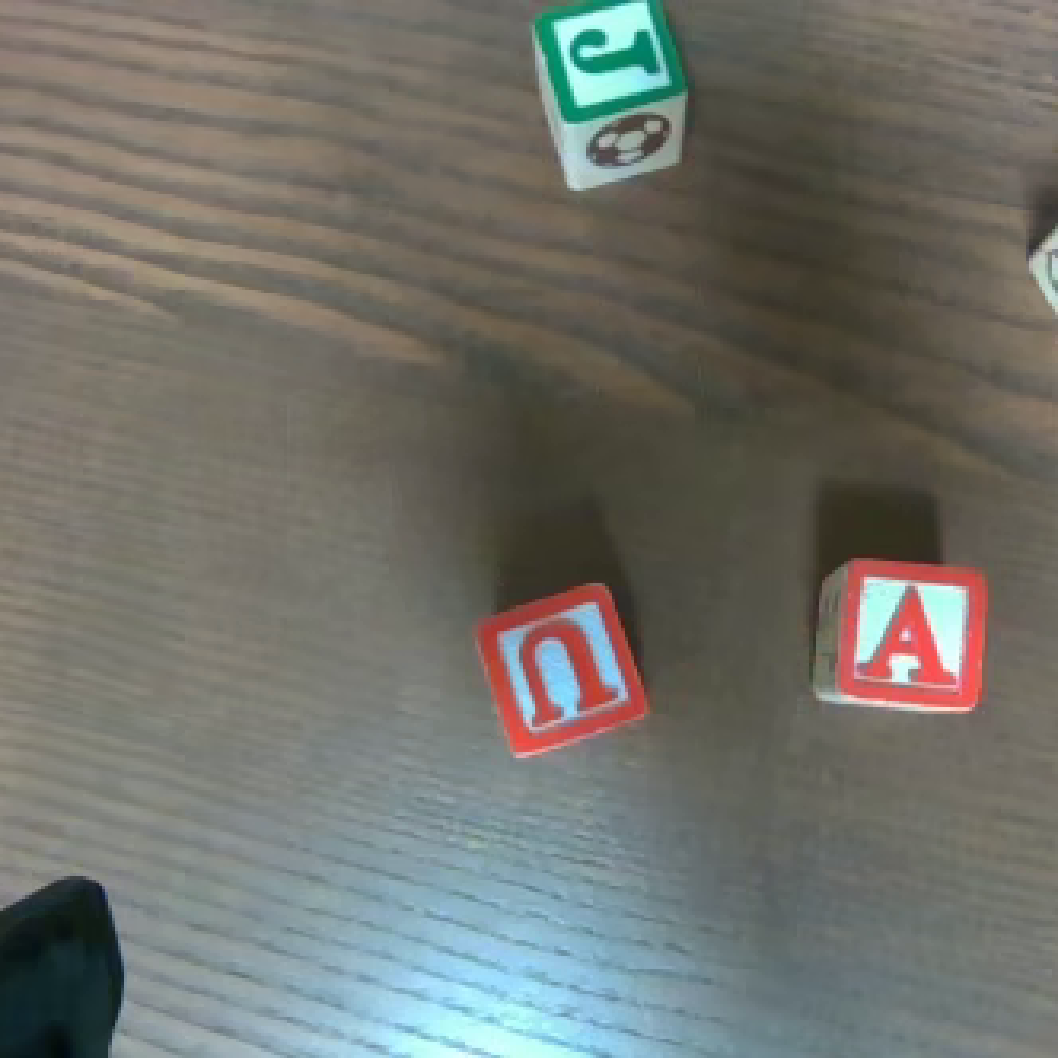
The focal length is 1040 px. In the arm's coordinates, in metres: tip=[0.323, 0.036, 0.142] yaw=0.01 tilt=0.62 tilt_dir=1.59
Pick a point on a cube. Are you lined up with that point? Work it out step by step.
Cube: at (903, 638)
Where the gripper would land if lowered vertically: (598, 826)
Gap right in the picture ≈ 0.064 m
Gap up in the picture ≈ 0.041 m
Picture right, in the arm's axes = (cos(yaw), sin(yaw)) = (cos(0.01), sin(0.01)) = (1.000, 0.010)
Picture up, in the arm's axes = (-sin(yaw), cos(yaw)) = (-0.010, 1.000)
Move = gap right · picture right + gap up · picture up = 0.064 · (1.000, 0.010) + 0.041 · (-0.010, 1.000) = (0.064, 0.042) m
Goal = tip + move = (0.323, 0.036) + (0.064, 0.042) = (0.387, 0.078) m
Length of the move = √(0.064² + 0.042²) = 0.077 m
Lined up (within 0.02 m)? 0.077 ≥ 0.02, so no
